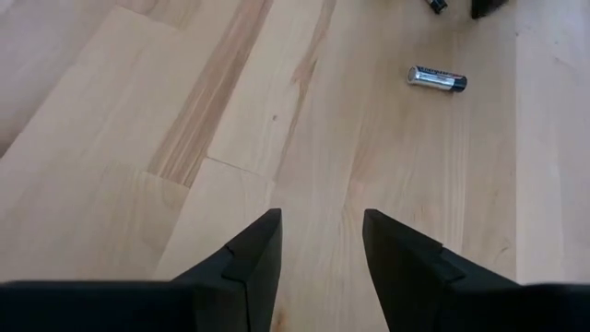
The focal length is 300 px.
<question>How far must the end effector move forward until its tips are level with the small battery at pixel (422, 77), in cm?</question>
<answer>About 15.7 cm.</answer>
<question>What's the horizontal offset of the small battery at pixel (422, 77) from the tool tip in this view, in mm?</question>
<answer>91 mm to the right.</answer>
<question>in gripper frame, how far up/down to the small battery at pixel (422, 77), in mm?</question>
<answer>39 mm up.</answer>
